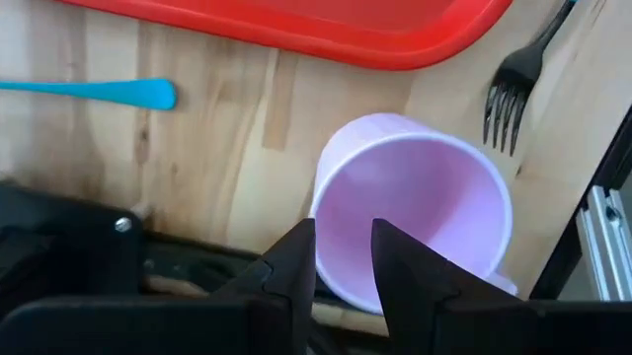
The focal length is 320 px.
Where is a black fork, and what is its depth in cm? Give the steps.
Location: (516, 75)
Edge pixels: (502, 62), (538, 76)
Apparent span = √((538 - 502)² + (76 - 62)²) = 39 px
Real span ≈ 2.4 cm
Distance from the camera = focal length · real span / apparent span = 320 · 2.4 / 39 = 19.7 cm
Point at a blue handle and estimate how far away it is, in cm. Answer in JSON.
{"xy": [145, 93], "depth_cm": 20.6}
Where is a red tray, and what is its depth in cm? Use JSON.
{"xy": [373, 34], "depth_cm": 18.9}
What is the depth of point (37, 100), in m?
0.21
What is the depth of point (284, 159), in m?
0.22
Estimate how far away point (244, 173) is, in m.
0.23
